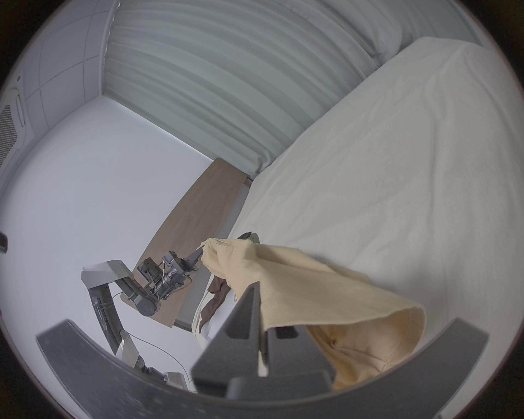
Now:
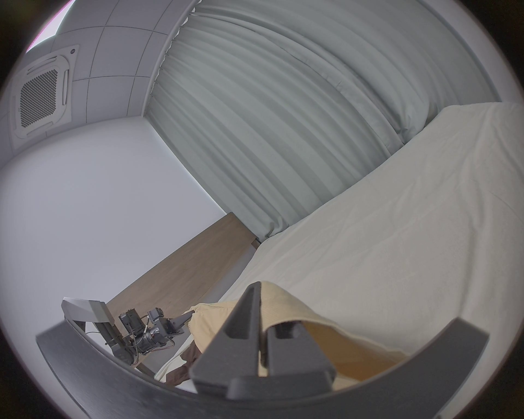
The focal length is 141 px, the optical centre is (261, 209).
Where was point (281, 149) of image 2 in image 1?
[255, 83]
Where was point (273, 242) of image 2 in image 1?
[264, 175]
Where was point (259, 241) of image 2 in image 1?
[250, 179]
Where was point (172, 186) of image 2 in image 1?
[153, 149]
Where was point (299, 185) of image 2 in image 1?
[280, 116]
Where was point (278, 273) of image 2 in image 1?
[274, 194]
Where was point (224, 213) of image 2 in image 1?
[211, 160]
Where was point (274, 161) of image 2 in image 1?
[251, 96]
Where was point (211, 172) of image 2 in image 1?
[188, 124]
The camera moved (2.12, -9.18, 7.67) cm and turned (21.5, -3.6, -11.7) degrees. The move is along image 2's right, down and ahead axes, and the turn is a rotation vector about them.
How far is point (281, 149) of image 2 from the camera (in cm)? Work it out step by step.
Match in image 1: (255, 83)
Lens distortion: too large to triangulate
Depth ~ 103.6 cm
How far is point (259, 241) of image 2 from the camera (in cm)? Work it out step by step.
Match in image 1: (250, 179)
Lens distortion: small
Without the rotation = (250, 179) rotated by (-21.5, 3.6, 11.7) degrees = (260, 232)
Disparity in y = 232 - 241 = -9 px, too small to triangulate
Depth ~ 148.7 cm
